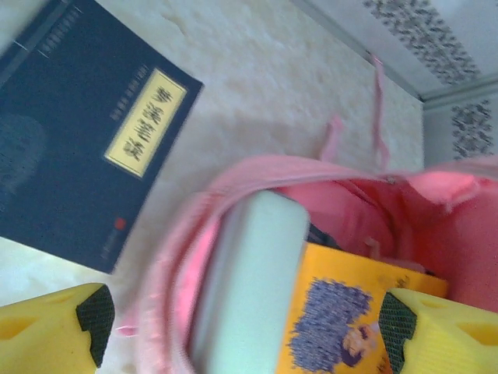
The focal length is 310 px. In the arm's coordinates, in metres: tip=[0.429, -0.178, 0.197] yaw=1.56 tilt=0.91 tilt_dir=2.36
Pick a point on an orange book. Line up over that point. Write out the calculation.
Orange book: pixel (351, 311)
Going straight down, the gripper lands at: (89, 261)
Offset right in the picture ~ 0.185 m
Offset up in the picture ~ -0.045 m
Picture right, in the arm's axes = (cos(yaw), sin(yaw)) = (cos(1.56), sin(1.56)) = (0.011, 1.000)
Picture up, in the arm's axes = (-sin(yaw), cos(yaw)) = (-1.000, 0.011)
Move = offset right * picture right + offset up * picture up = 0.185 * (0.011, 1.000) + (-0.045) * (-1.000, 0.011) = (0.047, 0.185) m
New position = tip + move = (0.429, -0.178) + (0.047, 0.185) = (0.476, 0.007) m
Length of the move = sqrt(0.047**2 + 0.185**2) = 0.191 m
Lined up before moving (within 0.02 m)? 0.191 >= 0.02, so no
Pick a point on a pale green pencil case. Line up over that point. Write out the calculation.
Pale green pencil case: pixel (249, 288)
Going straight down, the gripper lands at: (89, 261)
Offset right in the picture ~ 0.088 m
Offset up in the picture ~ -0.018 m
Picture right, in the arm's axes = (cos(yaw), sin(yaw)) = (cos(1.56), sin(1.56)) = (0.011, 1.000)
Picture up, in the arm's axes = (-sin(yaw), cos(yaw)) = (-1.000, 0.011)
Move = offset right * picture right + offset up * picture up = 0.088 * (0.011, 1.000) + (-0.018) * (-1.000, 0.011) = (0.019, 0.088) m
New position = tip + move = (0.429, -0.178) + (0.019, 0.088) = (0.448, -0.090) m
Length of the move = sqrt(0.019**2 + 0.088**2) = 0.090 m
Lined up before moving (within 0.02 m)? 0.090 >= 0.02, so no
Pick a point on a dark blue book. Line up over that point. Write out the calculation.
Dark blue book: pixel (78, 140)
Going straight down, the gripper lands at: (89, 261)
Offset right in the picture ~ -0.014 m
Offset up in the picture ~ 0.087 m
Picture right, in the arm's axes = (cos(yaw), sin(yaw)) = (cos(1.56), sin(1.56)) = (0.011, 1.000)
Picture up, in the arm's axes = (-sin(yaw), cos(yaw)) = (-1.000, 0.011)
Move = offset right * picture right + offset up * picture up = -0.014 * (0.011, 1.000) + 0.087 * (-1.000, 0.011) = (-0.087, -0.013) m
New position = tip + move = (0.429, -0.178) + (-0.087, -0.013) = (0.342, -0.191) m
Length of the move = sqrt((-0.087)**2 + (-0.013)**2) = 0.088 m
Lined up before moving (within 0.02 m)? 0.088 >= 0.02, so no
